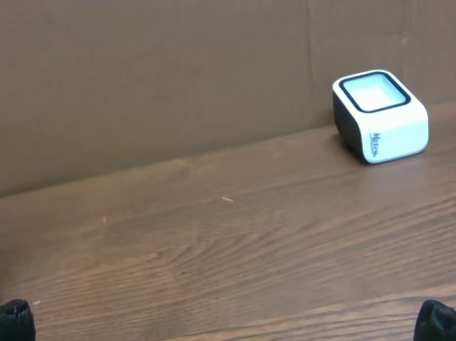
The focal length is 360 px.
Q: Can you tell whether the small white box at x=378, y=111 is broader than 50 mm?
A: Yes.
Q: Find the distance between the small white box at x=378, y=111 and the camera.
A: The small white box at x=378, y=111 sits about 18.1 in away.
